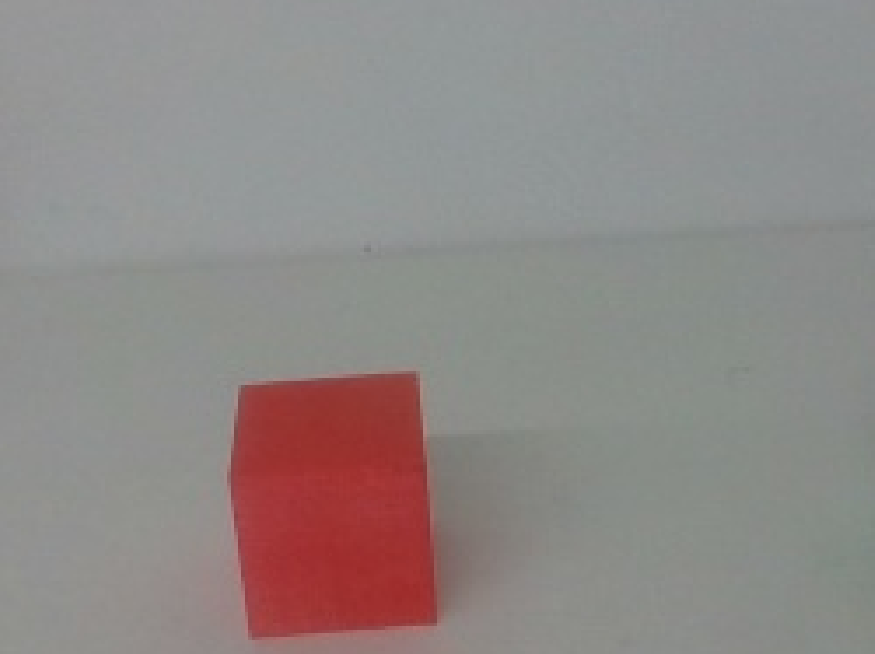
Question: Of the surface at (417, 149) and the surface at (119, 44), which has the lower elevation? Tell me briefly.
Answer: The one that's lower is the surface at (417, 149).

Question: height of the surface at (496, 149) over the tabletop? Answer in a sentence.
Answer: Measured up from the tabletop, the surface at (496, 149) is at 3.7 centimetres.

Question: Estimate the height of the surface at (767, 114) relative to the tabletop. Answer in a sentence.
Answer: Relative to the tabletop, the height of the surface at (767, 114) is 4.1 centimetres.

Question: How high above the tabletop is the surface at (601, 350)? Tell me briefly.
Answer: The surface at (601, 350) is 0.0 centimetres above the tabletop.

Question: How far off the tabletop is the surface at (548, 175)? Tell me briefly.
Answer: The surface at (548, 175) is 2.4 centimetres above the tabletop.

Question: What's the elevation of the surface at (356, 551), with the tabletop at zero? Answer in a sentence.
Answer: Relative to the tabletop, the height of the surface at (356, 551) is 2.4 centimetres.

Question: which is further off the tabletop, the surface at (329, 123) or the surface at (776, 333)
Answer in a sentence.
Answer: Of the surface at (329, 123) and the surface at (776, 333), the surface at (329, 123) is higher.

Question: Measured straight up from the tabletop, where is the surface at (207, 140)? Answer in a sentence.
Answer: Measured up from the tabletop, the surface at (207, 140) is at 5.0 centimetres.

